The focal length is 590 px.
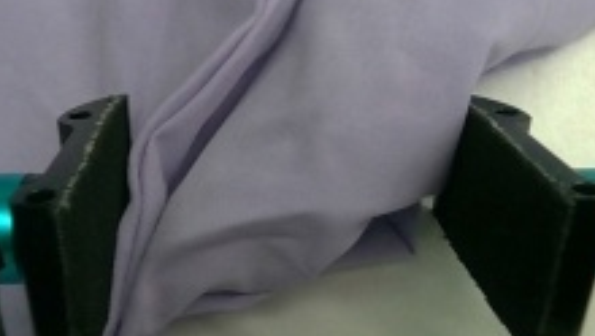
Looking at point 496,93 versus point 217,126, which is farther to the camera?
point 496,93

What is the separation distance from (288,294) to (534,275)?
42mm

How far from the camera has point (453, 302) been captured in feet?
0.331

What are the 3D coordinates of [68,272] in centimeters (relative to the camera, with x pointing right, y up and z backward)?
(-2.7, -1.2, -6.6)

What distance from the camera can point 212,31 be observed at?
9.7cm

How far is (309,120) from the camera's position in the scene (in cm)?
8.2

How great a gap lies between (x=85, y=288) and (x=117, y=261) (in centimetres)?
1.5

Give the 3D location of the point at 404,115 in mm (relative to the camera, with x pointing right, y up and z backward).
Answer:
(15, 7, -84)

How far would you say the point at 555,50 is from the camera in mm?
125

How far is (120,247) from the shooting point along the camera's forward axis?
3.38 inches

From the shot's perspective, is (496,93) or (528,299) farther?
(496,93)

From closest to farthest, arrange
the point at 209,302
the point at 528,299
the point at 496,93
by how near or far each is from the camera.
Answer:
1. the point at 528,299
2. the point at 209,302
3. the point at 496,93

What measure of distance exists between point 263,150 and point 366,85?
0.017 meters

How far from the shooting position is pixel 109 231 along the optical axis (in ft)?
0.266

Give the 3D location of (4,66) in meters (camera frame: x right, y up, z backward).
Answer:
(-0.054, 0.019, -0.104)

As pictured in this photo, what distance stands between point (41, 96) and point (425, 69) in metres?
0.066

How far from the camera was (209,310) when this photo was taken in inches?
3.86

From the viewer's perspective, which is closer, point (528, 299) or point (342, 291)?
point (528, 299)

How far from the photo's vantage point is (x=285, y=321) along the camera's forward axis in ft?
0.326

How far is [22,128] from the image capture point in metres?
0.101

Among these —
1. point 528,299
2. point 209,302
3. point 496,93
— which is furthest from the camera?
point 496,93
